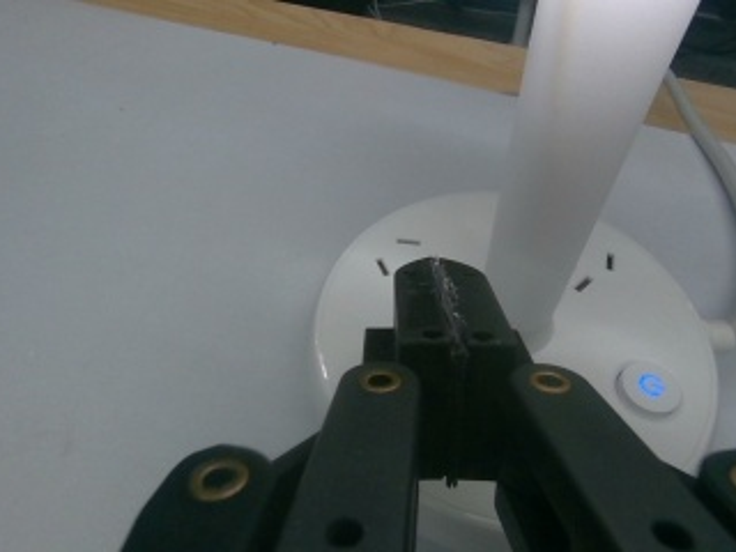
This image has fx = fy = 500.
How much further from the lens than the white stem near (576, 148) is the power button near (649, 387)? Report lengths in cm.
4.2 cm
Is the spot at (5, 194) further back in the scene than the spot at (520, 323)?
yes
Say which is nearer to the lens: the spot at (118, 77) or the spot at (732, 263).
the spot at (732, 263)
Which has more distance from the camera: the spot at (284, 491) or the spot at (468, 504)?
the spot at (468, 504)
